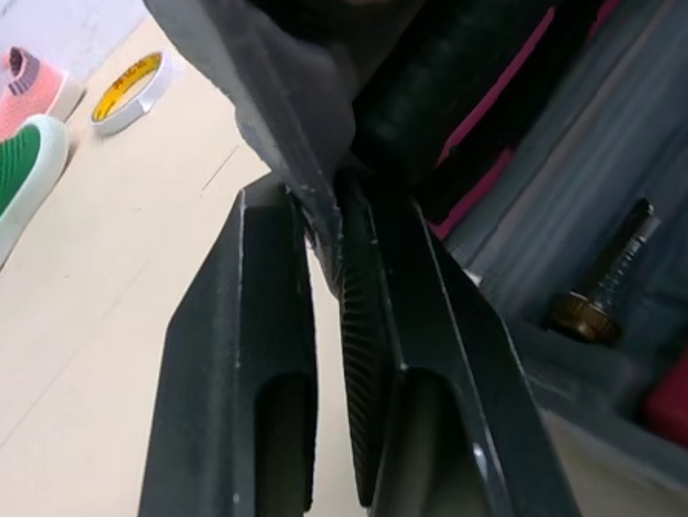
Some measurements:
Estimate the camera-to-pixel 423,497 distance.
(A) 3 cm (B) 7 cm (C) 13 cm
B
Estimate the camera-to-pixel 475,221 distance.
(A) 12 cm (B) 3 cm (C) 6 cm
A
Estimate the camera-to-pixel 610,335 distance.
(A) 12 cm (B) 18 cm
A
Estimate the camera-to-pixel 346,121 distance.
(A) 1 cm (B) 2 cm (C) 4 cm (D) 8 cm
D
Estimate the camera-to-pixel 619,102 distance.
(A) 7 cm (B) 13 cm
B
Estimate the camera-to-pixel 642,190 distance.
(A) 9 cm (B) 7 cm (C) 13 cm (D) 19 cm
C
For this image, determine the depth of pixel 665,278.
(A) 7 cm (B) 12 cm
B
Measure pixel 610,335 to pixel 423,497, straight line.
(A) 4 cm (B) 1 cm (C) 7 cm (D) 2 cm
C
